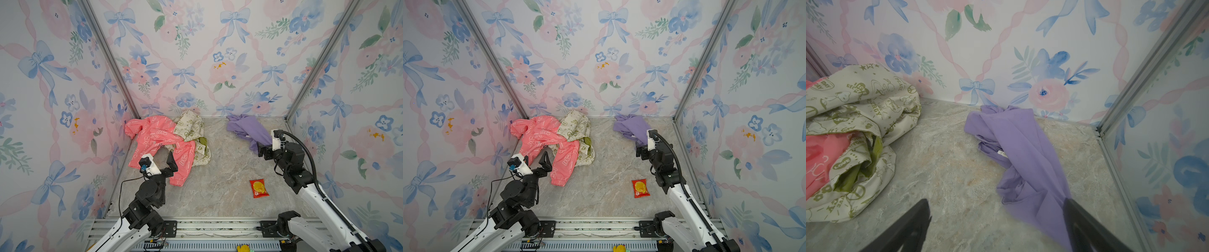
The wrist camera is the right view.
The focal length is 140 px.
Query: In the photo, does the cloth near (1023, 153) appear to the left of the hand?
A. No
B. Yes
Result: A.
Query: How much reach is still needed along the approach axis to get level with the cloth near (1023, 153)?
A. 11.9 cm
B. 23.4 cm
Result: B.
